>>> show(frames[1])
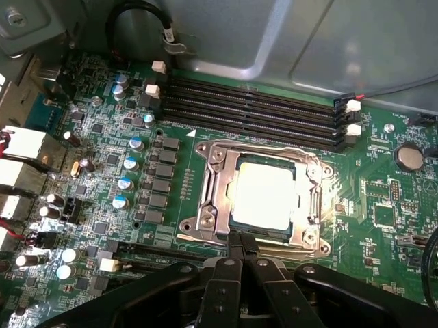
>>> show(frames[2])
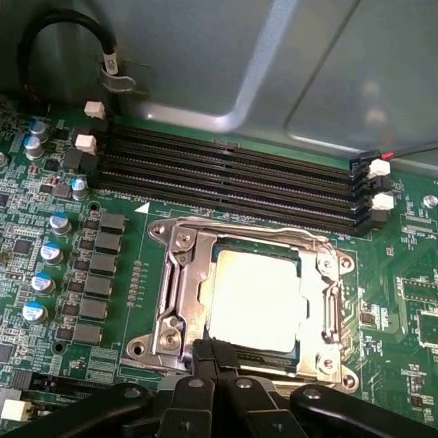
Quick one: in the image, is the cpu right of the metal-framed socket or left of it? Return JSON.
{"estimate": "right"}

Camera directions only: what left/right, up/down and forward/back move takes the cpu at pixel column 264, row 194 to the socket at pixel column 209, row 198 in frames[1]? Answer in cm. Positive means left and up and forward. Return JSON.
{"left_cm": 4, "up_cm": 0, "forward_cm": 0}

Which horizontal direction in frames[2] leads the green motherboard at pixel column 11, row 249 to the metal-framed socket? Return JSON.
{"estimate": "right"}

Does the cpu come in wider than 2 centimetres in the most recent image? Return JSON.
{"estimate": true}

